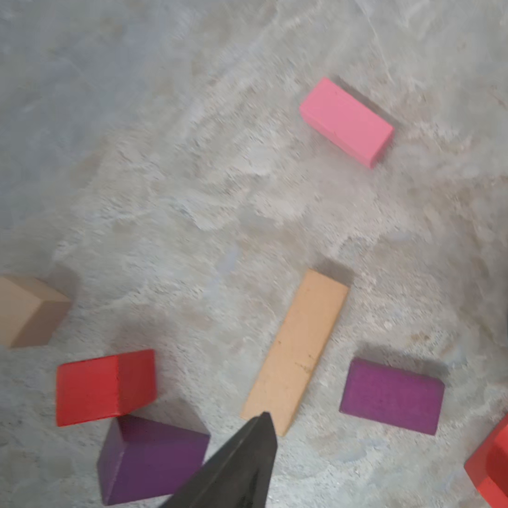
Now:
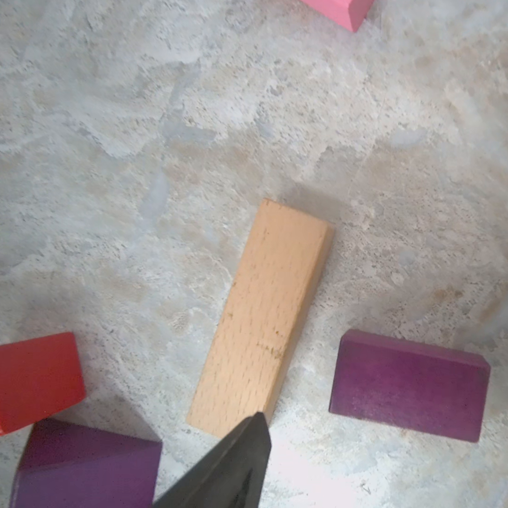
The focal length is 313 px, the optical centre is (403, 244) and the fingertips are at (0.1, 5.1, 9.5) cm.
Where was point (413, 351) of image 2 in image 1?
[396, 374]
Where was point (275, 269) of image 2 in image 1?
[311, 314]
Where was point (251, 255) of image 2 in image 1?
[296, 303]
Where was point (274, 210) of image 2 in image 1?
[314, 275]
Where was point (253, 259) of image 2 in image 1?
[298, 306]
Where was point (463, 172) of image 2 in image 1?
[432, 260]
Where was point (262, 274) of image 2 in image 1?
[303, 316]
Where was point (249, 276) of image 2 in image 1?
[295, 317]
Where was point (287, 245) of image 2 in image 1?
[320, 298]
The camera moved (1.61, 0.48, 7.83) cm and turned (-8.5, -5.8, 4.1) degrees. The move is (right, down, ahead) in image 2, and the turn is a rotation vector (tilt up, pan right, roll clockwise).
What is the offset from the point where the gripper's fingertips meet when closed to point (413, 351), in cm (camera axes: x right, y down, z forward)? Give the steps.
Same point in image 1: (396, 374)
Lens distortion: small, but non-square pixels can throw off triangulation
Depth by eye ≈ 12.3 cm
Right of the camera ≈ 0.4 cm
Down from the camera ≈ 3.9 cm
From the fingertips = (right, down, depth) - fingertips = (0.4, 3.9, 12.3) - (0.1, 5.1, 9.5) = (0.3, -1.2, 2.8) cm
Between the fingers? no
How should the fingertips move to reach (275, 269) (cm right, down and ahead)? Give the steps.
Same point in image 1: (311, 314)
Lens distortion: small
Without the rotation = (311, 314) rotated by (8.5, 5.8, -4.1) degrees = (350, 270)
Shift in x = 350 - 275 = 75 px
Pixels from centre = 350 - 403 = -53 px
Depth = (focal length × move right - pixels from centre × move ahead) / shift = (313 × 1.61 - (-53) × 7.83) / 75 = (503.93 - (-414.99)) / 75 = 918.92 / 75 = 12.3 cm
Right of the camera = (x - centre x) × depth / focal length = (275 - 403) × 12.3 / 313 = -5.0 cm
Down from the camera = (y - centre y) × depth / focal length = (269 - 244) × 12.3 / 313 = 1.0 cm
From the fingertips = (right, down, depth) - fingertips = (-5.0, 1.0, 12.3) - (0.1, 5.1, 9.5) = (-5.1, -4.1, 2.8) cm
Between the fingers? no
